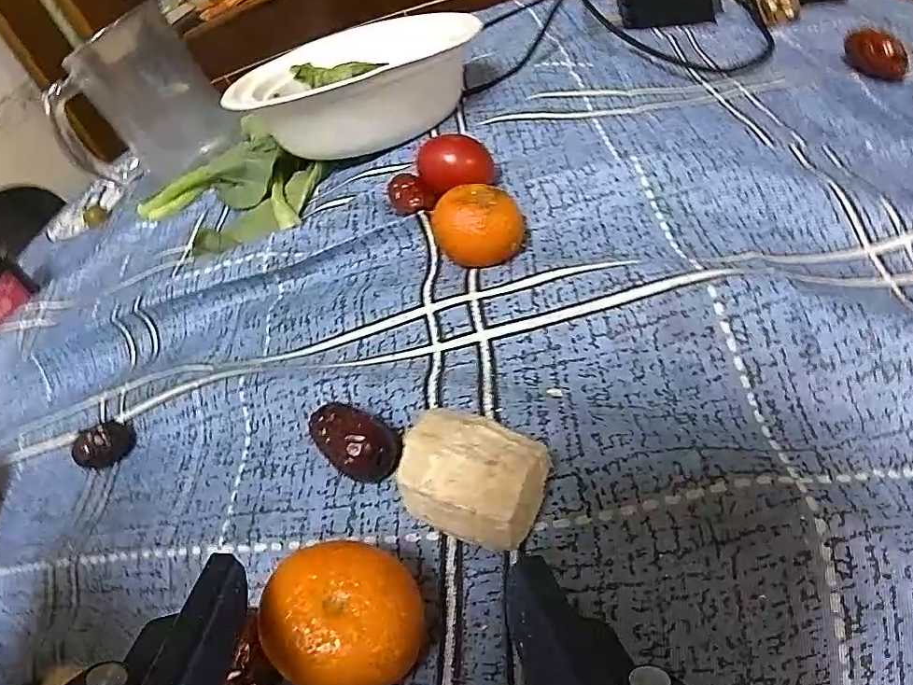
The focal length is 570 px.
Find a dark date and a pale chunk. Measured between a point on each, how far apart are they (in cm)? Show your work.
Dark date: pixel (352, 440), depth ≈ 15.4 cm
Pale chunk: pixel (473, 479), depth ≈ 12.2 cm
Offset across the image ≈ 2.8 cm
Depth offset = 15.4 − 12.2 = 3.2 cm
Straight-line distance = √(offset across the image² + depth offset²) = √(2.8² + 3.2²) = 4.3 cm
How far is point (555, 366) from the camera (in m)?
0.16
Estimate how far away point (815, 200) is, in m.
0.14
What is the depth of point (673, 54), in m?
0.25
